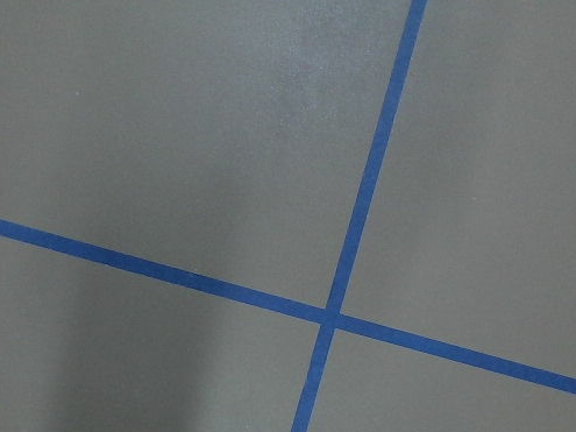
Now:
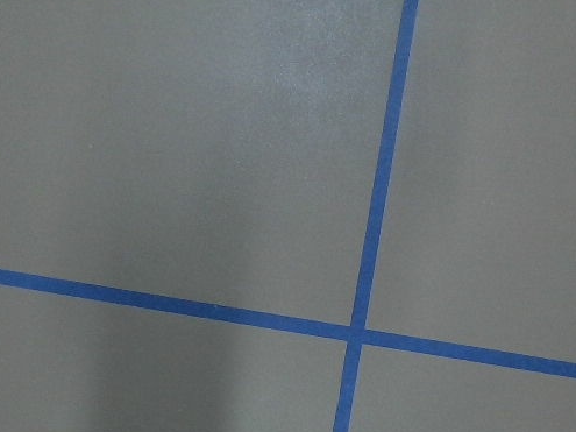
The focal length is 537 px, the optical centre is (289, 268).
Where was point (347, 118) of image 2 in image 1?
[346, 96]
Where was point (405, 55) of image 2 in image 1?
[412, 39]
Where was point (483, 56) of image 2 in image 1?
[491, 49]
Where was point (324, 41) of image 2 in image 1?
[331, 15]
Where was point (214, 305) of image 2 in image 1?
[189, 273]
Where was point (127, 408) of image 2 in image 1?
[89, 367]
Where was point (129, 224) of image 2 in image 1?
[111, 180]
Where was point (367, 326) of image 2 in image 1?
[342, 311]
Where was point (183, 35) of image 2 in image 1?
out of view
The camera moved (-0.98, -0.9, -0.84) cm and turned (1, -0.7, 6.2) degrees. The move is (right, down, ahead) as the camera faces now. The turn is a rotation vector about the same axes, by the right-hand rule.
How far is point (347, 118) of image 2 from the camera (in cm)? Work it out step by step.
In image 1: (346, 96)
Lens distortion: small
With the camera's turn undone = (346, 96) rotated by (-1, 0.7, -6.2) degrees = (334, 101)
Disparity in y = 101 - 118 = -17 px
Pixels from centre = 101 - 268 = -167 px
Depth = (focal length × move down - pixels from centre × move ahead) / disparity = (537 × (-0.9) - (-167) × (-0.84)) / (-17) = (-483.3 - 140.28) / (-17) = -623.58 / (-17) = 36.7 cm
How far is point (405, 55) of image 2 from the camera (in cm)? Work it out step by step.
In image 1: (412, 39)
Lens distortion: small
With the camera's turn undone = (412, 39) rotated by (-1, 0.7, -6.2) degrees = (393, 37)
Disparity in y = 37 - 55 = -18 px
Pixels from centre = 37 - 268 = -231 px
Depth = (focal length × move down - pixels from centre × move ahead) / disparity = (537 × (-0.9) - (-231) × (-0.84)) / (-18) = (-483.3 - 194.04) / (-18) = -677.34 / (-18) = 37.6 cm
